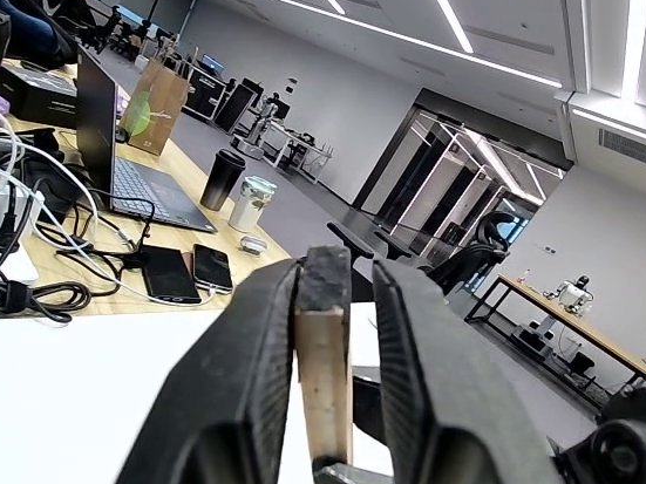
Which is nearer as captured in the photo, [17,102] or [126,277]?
[126,277]

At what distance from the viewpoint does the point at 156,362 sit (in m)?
0.448

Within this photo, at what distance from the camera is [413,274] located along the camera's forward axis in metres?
0.085

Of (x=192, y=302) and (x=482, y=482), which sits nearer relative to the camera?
(x=482, y=482)

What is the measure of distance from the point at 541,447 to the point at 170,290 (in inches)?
24.52

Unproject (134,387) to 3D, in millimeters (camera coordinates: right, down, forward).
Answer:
(-212, 164, 403)

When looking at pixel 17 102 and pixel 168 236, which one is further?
pixel 17 102

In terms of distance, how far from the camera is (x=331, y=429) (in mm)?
102

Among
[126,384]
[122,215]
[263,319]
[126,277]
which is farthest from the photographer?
[122,215]

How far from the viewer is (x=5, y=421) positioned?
1.006 feet

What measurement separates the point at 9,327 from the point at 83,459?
0.178m

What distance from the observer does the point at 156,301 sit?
0.567 m

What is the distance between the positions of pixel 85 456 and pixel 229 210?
896mm

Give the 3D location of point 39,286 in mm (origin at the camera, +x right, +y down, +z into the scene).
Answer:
(-339, 54, 438)

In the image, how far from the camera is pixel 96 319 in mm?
464

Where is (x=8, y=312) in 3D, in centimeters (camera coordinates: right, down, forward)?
(-34.6, 7.9, 40.3)

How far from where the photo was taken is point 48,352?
0.389 m

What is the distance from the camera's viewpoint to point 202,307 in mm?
610

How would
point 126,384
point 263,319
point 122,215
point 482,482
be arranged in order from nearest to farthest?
1. point 482,482
2. point 263,319
3. point 126,384
4. point 122,215

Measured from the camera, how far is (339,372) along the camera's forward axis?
3.52 inches

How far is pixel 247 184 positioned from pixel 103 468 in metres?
0.772

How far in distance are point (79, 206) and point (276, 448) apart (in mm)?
795
